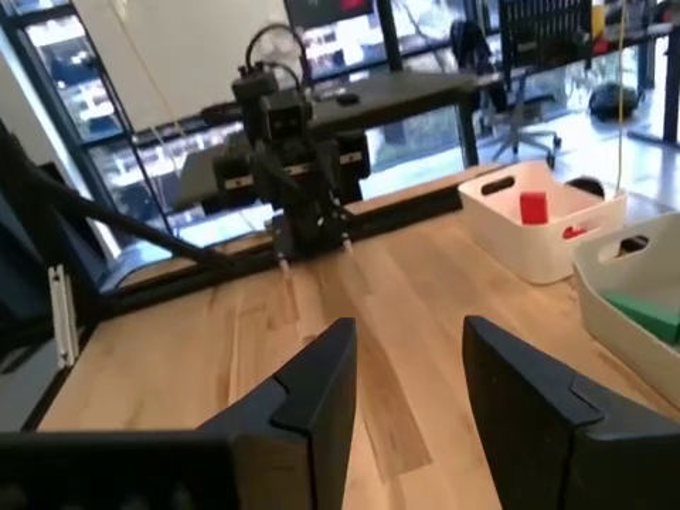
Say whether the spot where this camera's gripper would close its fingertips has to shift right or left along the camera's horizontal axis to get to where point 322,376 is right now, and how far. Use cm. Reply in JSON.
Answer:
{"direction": "left", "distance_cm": 2.1}

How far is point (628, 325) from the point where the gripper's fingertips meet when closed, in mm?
334

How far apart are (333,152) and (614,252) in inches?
13.04

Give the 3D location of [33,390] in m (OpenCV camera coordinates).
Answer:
(-0.443, 0.196, 0.690)

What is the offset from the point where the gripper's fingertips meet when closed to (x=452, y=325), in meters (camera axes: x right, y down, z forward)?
(0.109, 0.060, 0.398)

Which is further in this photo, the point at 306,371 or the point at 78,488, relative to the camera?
the point at 306,371

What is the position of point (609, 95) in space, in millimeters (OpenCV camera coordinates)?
(2136, -1262, 3461)

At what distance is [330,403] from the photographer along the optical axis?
7.1 centimetres

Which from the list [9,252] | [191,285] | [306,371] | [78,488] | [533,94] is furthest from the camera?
[533,94]

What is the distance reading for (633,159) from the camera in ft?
9.64

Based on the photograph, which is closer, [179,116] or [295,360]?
[295,360]

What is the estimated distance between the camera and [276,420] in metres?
0.06

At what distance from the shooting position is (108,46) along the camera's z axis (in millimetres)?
2875

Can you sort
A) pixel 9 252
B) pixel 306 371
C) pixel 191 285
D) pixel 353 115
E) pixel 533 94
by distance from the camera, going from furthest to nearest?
pixel 533 94 → pixel 9 252 → pixel 353 115 → pixel 191 285 → pixel 306 371

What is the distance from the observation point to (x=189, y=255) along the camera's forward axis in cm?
75.5

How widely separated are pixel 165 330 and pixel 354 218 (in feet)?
1.17

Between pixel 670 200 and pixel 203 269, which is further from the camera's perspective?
pixel 670 200

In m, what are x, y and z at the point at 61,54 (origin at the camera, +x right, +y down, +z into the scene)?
(-1.808, -1.306, 3.094)

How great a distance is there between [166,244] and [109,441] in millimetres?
747

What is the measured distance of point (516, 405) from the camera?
0.240ft

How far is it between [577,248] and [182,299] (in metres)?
0.59

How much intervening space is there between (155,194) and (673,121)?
142.95 inches

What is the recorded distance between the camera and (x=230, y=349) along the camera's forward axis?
58.5cm

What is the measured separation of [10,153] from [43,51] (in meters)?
3.09

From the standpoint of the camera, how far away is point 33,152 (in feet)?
10.32

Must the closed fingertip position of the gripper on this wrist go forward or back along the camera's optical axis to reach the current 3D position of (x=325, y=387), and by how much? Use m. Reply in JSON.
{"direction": "back", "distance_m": 0.037}

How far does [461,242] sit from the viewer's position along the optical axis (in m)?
0.67
